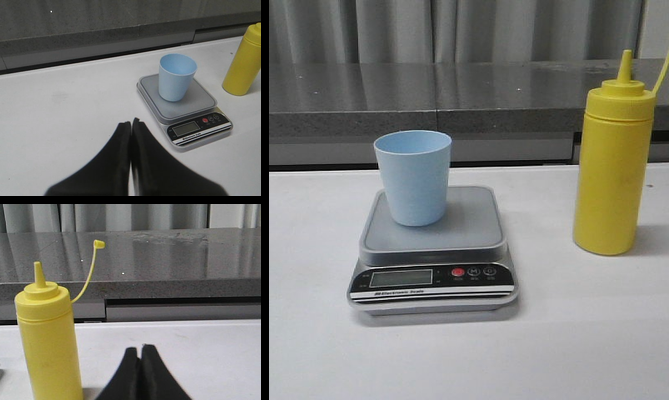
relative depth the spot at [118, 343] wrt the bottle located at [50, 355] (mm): 206
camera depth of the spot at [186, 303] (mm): 625
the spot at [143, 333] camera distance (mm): 577
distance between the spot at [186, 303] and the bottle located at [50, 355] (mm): 358
